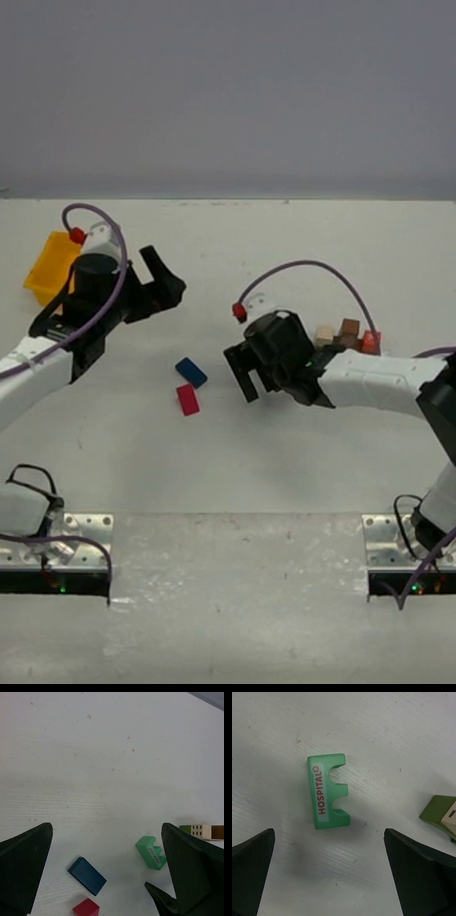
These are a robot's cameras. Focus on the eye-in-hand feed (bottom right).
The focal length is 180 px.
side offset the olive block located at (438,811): Right: 10 cm.
